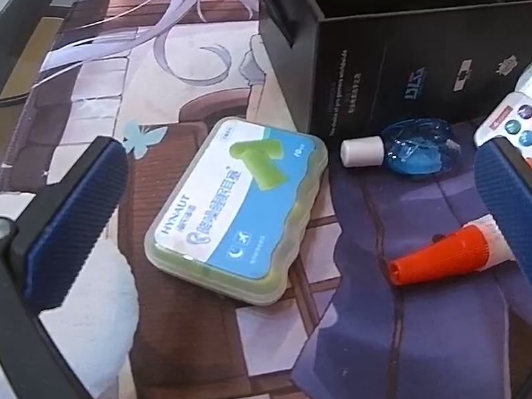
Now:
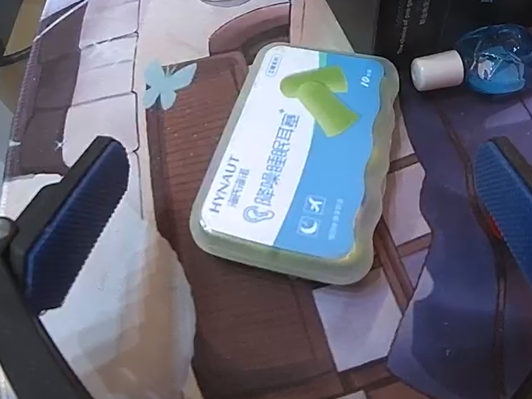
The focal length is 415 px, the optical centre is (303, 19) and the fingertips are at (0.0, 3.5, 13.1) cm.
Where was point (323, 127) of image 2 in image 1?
[258, 182]
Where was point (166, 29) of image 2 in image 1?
[146, 97]
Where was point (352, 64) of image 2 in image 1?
[290, 139]
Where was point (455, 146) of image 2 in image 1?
[371, 213]
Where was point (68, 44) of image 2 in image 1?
[61, 96]
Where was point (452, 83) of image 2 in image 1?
[373, 162]
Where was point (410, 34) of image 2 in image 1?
[340, 120]
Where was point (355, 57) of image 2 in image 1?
[294, 134]
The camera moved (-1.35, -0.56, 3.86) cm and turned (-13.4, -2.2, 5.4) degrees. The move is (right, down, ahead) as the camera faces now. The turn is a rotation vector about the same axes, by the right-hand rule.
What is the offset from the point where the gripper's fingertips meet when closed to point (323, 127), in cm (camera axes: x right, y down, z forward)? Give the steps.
Match in image 1: (258, 182)
Lens distortion: too large to triangulate
Estimated depth ≈ 12.7 cm
Right of the camera = (x - centre x) * depth / focal length = (323 - 303) * 12.7 / 415 = 0.6 cm
Down from the camera = (y - centre y) * depth / focal length = (127 - 19) * 12.7 / 415 = 3.3 cm
Offset = (right, down, depth) - fingertips = (0.6, 3.3, 12.7) - (0.0, 3.5, 13.1) = (0.6, -0.2, -0.4) cm
Would closing now pinch that exact spot? yes
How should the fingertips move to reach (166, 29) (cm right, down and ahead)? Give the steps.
Match in image 1: (146, 97)
Lens distortion: too large to triangulate
Estimated depth ≈ 19.0 cm
Right of the camera ≈ -6.5 cm
Down from the camera ≈ 0.5 cm
Offset = (right, down, depth) - fingertips = (-6.5, 0.5, 19.0) - (0.0, 3.5, 13.1) = (-6.5, -3.0, 5.9) cm
Would closing now pinch that exact spot? no
